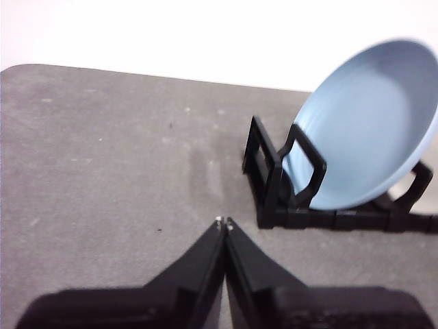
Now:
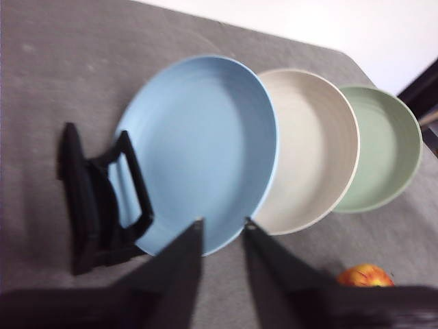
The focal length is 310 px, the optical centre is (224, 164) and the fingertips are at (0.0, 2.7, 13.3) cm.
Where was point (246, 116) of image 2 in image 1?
[411, 84]
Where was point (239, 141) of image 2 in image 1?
[403, 108]
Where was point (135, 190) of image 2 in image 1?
[307, 158]
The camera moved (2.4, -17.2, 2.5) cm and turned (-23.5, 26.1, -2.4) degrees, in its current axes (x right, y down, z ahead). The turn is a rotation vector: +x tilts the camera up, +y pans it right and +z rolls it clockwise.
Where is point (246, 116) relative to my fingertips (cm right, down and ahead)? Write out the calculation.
Match in image 1: (411, 84)
Lens distortion: small
With the camera's turn undone = (411, 84) rotated by (23.5, -26.1, 2.4) degrees = (273, -45)
Parallax in y = -45 - 116 = -161 px
Pixels from centre = -45 - 164 = -209 px
Depth = (focal length * move down - pixels from centre * move ahead) / parallax = (310 * (-17.2) - (-209) * 2.5) / (-161) = (-5332 - (-522.5)) / (-161) = -4809.5 / (-161) = 29.9 cm
Right of the camera = (x - centre x) * depth / focal length = (246 - 224) * 29.9 / 310 = 2.1 cm
Down from the camera = (y - centre y) * depth / focal length = (116 - 164) * 29.9 / 310 = -4.6 cm
Offset = (right, down, depth) - fingertips = (2.1, -4.6, 29.9) - (0.0, 2.7, 13.3) = (2.1, -7.3, 16.6) cm
Would the fingertips close on that exact spot? no
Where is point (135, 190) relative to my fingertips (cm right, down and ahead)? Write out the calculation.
Match in image 1: (307, 158)
Lens distortion: small
With the camera's turn undone = (307, 158) rotated by (23.5, -26.1, 2.4) degrees = (165, 22)
Parallax in y = 22 - 190 = -168 px
Pixels from centre = 22 - 164 = -142 px
Depth = (focal length * move down - pixels from centre * move ahead) / parallax = (310 * (-17.2) - (-142) * 2.5) / (-168) = (-5332 - (-355)) / (-168) = -4977 / (-168) = 29.6 cm
Right of the camera = (x - centre x) * depth / focal length = (135 - 224) * 29.6 / 310 = -8.5 cm
Down from the camera = (y - centre y) * depth / focal length = (190 - 164) * 29.6 / 310 = 2.5 cm
Offset = (right, down, depth) - fingertips = (-8.5, 2.5, 29.6) - (0.0, 2.7, 13.3) = (-8.5, -0.2, 16.3) cm
Would the fingertips close on that exact spot? no
